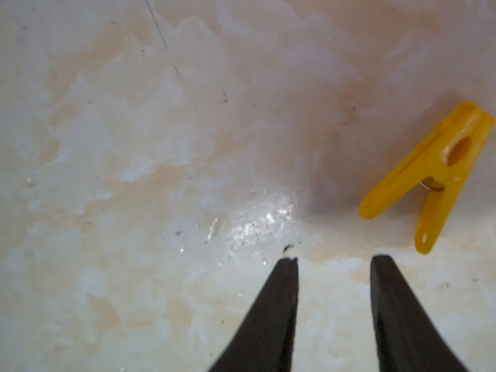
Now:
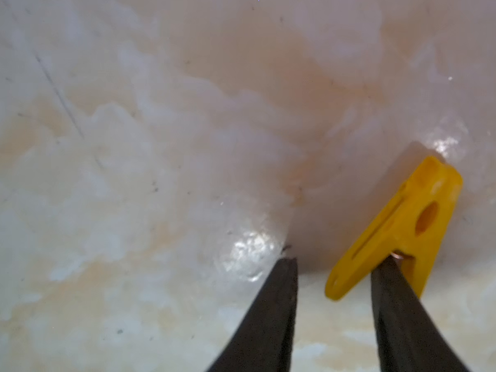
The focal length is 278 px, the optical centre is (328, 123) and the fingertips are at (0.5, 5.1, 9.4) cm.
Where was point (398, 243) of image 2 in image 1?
[430, 171]
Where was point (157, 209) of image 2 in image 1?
[224, 119]
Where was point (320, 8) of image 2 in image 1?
out of view
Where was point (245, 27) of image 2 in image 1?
out of view
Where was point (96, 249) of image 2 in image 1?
[166, 153]
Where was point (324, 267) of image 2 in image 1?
[366, 185]
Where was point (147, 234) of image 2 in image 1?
[213, 142]
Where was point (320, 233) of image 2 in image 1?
[367, 151]
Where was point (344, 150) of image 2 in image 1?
[397, 75]
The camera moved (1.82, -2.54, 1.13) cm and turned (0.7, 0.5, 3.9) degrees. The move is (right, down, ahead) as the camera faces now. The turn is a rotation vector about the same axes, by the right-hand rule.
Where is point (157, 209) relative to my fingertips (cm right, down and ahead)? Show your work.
In image 1: (224, 119)
Lens distortion: small
With the camera's turn undone = (224, 119) rotated by (-0.7, -0.5, -3.9) degrees = (221, 130)
Disparity in y = 130 - 209 = -79 px
Pixels from centre = 130 - 123 = 7 px
Depth = (focal length * move down - pixels from centre * move ahead) / disparity = (278 * (-2.54) - 7 * 1.13) / (-79) = (-706.12 - 7.91) / (-79) = -714.03 / (-79) = 9.0 cm
Right of the camera: about -5.6 cm
Down from the camera: about 2.6 cm
From the fingertips = (right, down, depth) - fingertips = (-5.6, 2.6, 9.0) - (0.5, 5.1, 9.4) = (-6.1, -2.5, -0.4) cm
Would the fingertips close on that exact spot? no
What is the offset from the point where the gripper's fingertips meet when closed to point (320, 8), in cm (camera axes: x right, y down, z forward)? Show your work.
In image 1: out of view, so can't triangulate
Estimated depth: about 8.3 cm
Right of the camera: about -0.2 cm
Down from the camera: about -3.2 cm
From the fingertips = (right, down, depth) - fingertips = (-0.2, -3.2, 8.3) - (0.5, 5.1, 9.4) = (-0.7, -8.3, -1.1) cm
Would the fingertips close on that exact spot? no
